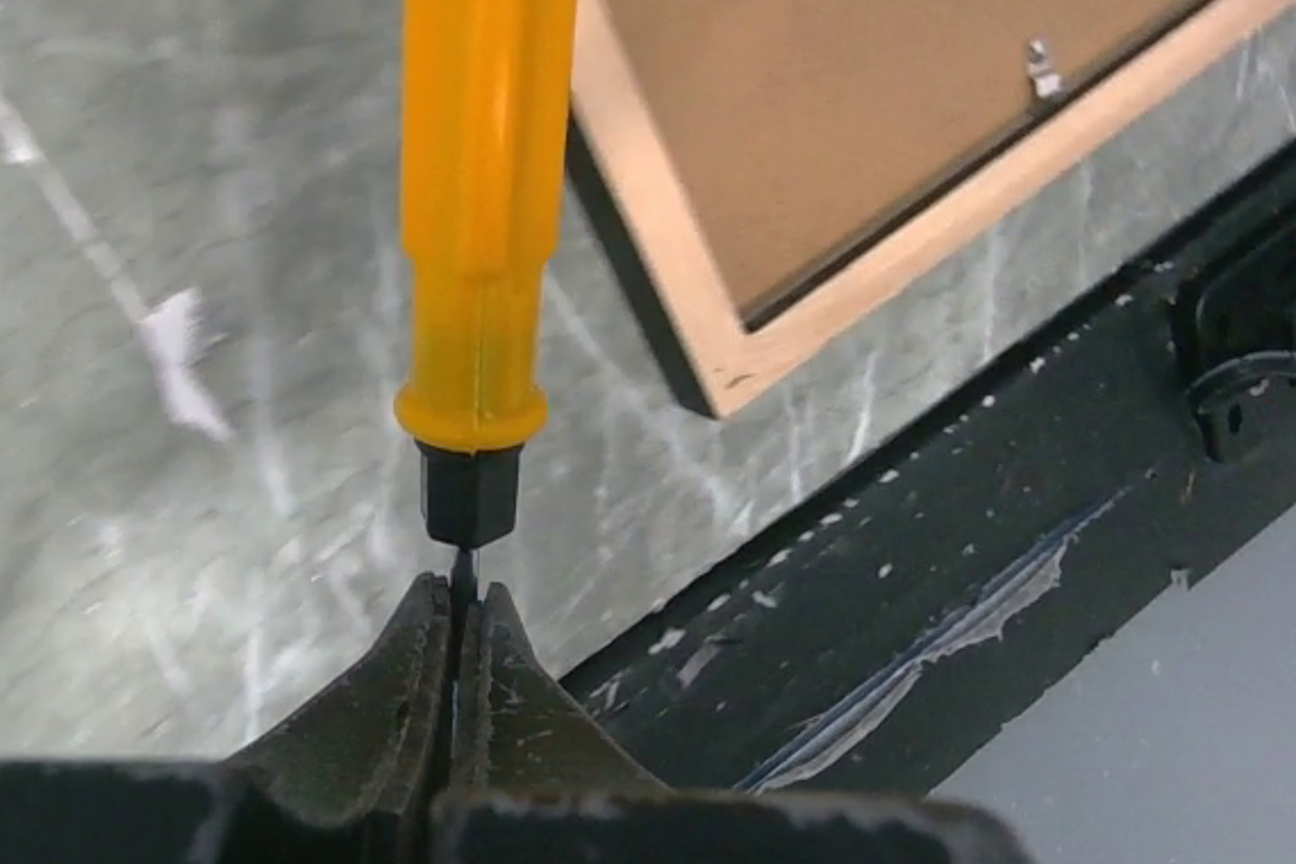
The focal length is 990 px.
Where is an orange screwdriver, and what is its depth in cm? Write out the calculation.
Location: (485, 160)
Opposite edges: (404, 237), (556, 241)
Size in pixels = √((556 − 404)² + (241 − 237)²) = 152 px
Real size ≈ 1.7 cm
Distance = focal length × real size ÷ size in pixels = 990 × 1.7 ÷ 152 = 11.1 cm
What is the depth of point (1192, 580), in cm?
35.2
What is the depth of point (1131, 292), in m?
0.305
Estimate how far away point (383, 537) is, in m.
0.230
